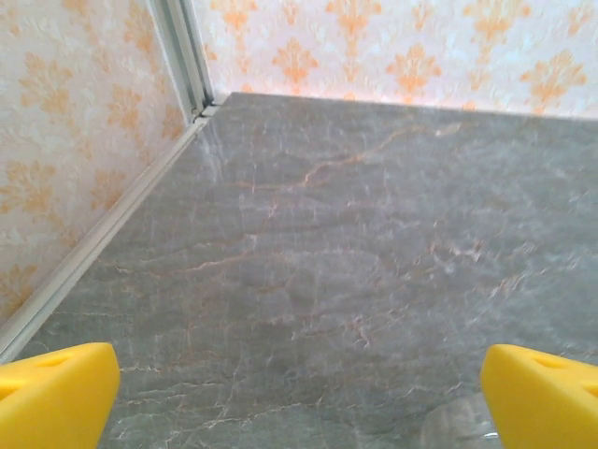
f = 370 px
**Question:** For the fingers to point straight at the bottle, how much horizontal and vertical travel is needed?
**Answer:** It needs 8.9 cm right and 11.5 cm down.

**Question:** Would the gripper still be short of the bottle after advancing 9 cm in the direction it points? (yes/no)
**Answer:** No.

